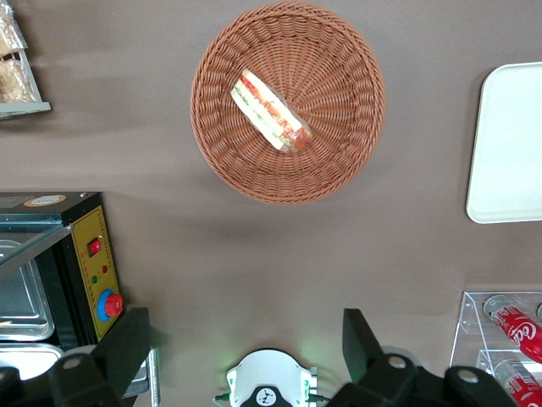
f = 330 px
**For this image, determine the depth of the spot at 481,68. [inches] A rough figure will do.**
20 inches

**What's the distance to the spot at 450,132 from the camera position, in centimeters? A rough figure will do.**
55 centimeters

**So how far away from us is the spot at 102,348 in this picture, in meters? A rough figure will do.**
0.11 meters

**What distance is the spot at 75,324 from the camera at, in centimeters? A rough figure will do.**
55 centimeters

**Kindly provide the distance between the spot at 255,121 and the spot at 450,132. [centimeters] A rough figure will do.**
34 centimeters

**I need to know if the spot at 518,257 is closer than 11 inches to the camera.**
no

